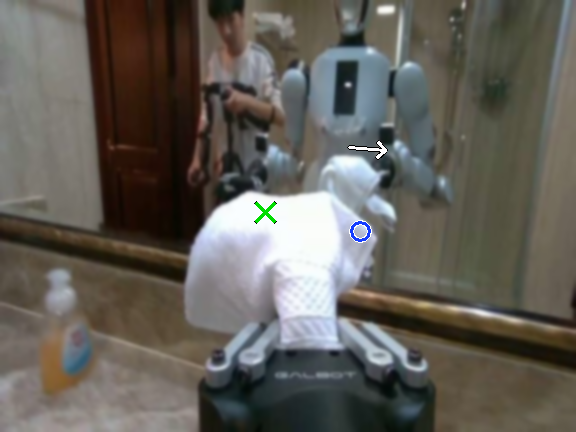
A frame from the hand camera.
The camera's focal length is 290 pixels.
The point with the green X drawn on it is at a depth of 203 millimeters.
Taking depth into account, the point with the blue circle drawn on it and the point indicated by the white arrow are 584 millimeters apart.
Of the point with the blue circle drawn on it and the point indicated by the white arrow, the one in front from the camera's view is the point with the blue circle drawn on it.
